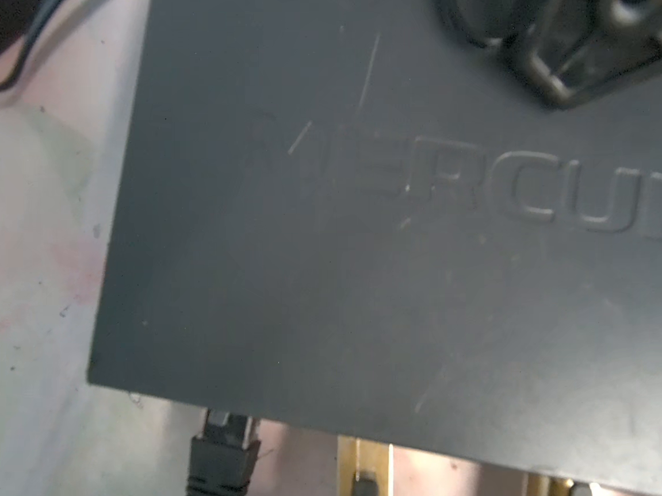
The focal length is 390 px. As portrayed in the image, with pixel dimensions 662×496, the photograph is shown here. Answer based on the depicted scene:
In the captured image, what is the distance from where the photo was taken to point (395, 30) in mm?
83

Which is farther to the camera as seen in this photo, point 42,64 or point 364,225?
point 42,64

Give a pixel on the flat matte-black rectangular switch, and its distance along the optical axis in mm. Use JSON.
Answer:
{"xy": [479, 296], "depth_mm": 72}

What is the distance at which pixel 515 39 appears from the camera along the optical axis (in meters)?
0.074

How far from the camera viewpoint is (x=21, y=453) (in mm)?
104

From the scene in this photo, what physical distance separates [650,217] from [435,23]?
53 millimetres

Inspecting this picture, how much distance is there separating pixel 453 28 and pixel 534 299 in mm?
52

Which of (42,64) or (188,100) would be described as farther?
(42,64)

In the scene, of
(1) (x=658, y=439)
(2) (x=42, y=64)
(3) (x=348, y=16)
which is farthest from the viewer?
(2) (x=42, y=64)

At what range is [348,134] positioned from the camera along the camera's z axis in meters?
0.082

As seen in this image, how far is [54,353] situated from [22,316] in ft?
0.043

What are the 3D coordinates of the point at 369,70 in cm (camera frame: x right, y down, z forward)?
(0.8, -3.2, 8.3)

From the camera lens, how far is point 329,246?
0.081m

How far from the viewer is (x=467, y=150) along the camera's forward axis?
0.259 feet

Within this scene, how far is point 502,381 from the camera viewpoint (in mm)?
69

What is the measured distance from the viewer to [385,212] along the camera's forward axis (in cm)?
8.0

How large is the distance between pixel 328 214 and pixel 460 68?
0.121ft

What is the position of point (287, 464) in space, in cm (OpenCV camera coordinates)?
(-1.1, 5.2, 9.4)
